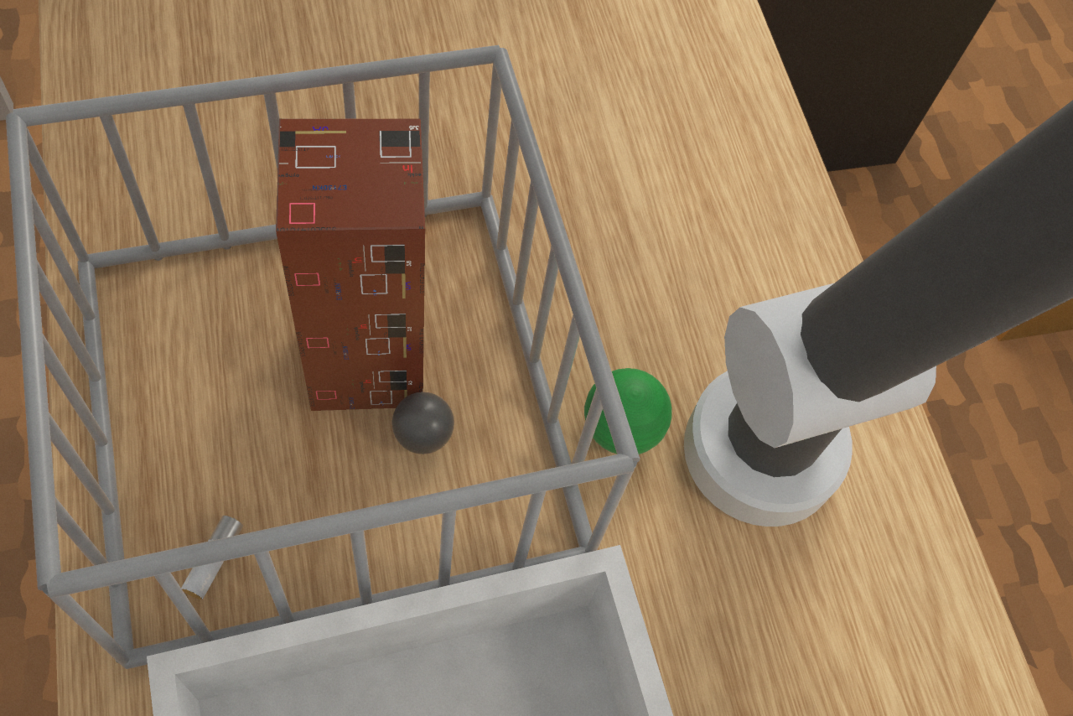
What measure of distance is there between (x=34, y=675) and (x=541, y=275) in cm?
106.4

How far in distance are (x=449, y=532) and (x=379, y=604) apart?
63mm

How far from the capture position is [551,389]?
758 millimetres

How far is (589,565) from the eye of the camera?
625 mm

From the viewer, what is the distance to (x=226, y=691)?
0.638 meters

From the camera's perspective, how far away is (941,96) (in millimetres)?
2108

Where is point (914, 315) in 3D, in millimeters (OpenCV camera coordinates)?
(164, -18, 484)

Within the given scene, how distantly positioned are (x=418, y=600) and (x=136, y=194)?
1.045 feet

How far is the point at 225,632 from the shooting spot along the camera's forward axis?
65.1 cm

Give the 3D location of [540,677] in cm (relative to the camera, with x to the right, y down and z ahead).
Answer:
(0.2, 19.0, 66.5)

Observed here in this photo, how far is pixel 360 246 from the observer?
565mm

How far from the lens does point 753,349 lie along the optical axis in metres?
0.615

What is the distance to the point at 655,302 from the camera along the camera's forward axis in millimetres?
798

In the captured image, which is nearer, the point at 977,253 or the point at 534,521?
the point at 977,253

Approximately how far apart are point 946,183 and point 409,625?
167.8cm

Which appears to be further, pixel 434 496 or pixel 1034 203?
pixel 434 496

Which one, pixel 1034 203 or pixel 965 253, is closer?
pixel 1034 203

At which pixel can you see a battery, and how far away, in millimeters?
(209,573), 665 millimeters
